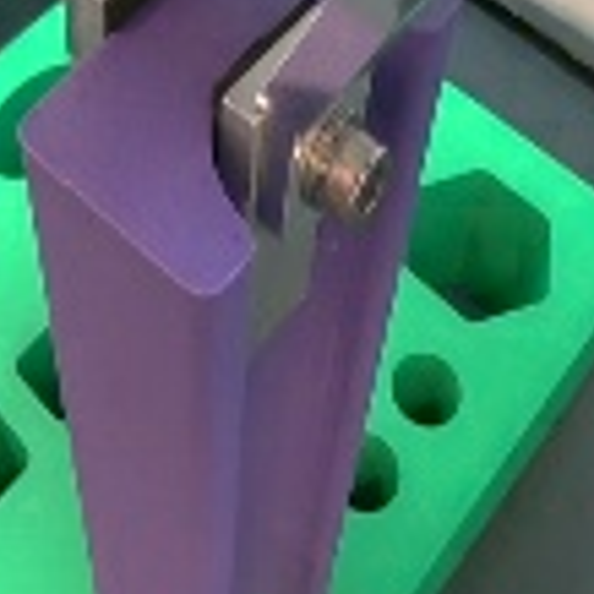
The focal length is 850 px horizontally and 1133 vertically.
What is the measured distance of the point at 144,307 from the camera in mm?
114

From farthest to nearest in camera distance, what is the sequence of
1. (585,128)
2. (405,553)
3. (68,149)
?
1. (585,128)
2. (405,553)
3. (68,149)

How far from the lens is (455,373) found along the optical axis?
28.5 cm

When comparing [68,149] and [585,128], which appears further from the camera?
[585,128]

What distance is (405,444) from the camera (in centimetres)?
27.0

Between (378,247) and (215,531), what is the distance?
0.05 metres

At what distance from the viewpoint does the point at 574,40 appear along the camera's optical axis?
0.43 meters

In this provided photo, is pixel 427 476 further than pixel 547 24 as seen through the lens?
No

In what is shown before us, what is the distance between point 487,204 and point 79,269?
238 millimetres

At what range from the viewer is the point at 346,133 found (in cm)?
11.6

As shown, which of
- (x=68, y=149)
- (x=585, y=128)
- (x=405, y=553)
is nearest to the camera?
(x=68, y=149)

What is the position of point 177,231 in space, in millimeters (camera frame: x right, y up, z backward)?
(-15, 6, -109)

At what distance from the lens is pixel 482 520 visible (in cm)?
29.5

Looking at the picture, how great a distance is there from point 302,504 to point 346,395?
34mm

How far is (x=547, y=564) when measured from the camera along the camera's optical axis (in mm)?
310

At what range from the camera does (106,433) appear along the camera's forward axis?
14.1 centimetres

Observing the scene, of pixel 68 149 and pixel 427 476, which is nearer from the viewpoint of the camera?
pixel 68 149

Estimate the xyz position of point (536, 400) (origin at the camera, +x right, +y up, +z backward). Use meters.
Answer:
(0.074, -0.025, -0.282)

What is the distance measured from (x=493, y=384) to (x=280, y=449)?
114 mm

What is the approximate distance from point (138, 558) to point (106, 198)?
69mm

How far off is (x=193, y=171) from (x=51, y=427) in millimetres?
168

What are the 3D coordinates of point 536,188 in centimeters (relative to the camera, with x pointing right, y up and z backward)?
(8.4, 2.8, -32.5)

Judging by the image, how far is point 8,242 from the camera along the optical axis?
29.7cm
